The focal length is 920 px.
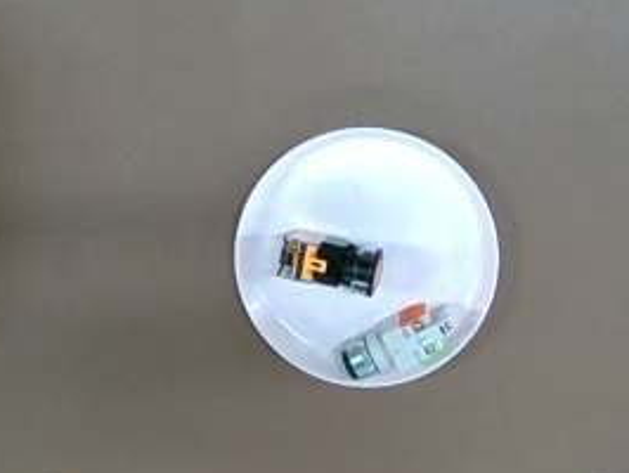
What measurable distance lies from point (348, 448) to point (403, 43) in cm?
29.6

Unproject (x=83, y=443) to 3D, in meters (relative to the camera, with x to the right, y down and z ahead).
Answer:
(-0.169, 0.152, 0.706)

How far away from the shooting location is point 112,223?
0.673 m

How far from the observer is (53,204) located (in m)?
0.675

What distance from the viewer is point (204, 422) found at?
693 millimetres

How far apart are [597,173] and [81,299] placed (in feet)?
1.250

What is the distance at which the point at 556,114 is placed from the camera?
2.042 feet

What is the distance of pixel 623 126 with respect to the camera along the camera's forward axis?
0.618m

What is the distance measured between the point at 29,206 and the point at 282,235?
184 mm

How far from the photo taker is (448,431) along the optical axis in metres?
0.673

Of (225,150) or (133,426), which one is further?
(133,426)

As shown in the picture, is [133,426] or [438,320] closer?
[438,320]

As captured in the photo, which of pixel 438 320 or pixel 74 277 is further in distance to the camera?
pixel 74 277

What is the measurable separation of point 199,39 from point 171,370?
0.791 feet

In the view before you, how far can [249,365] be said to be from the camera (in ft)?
2.234

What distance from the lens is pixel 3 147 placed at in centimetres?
67.1

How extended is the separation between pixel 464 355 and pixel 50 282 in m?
0.305

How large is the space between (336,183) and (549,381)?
0.689 feet

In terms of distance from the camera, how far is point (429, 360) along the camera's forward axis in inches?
25.25

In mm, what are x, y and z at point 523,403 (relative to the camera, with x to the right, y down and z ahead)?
(152, 120, 663)

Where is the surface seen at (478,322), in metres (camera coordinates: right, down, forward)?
(0.115, 0.060, 0.636)
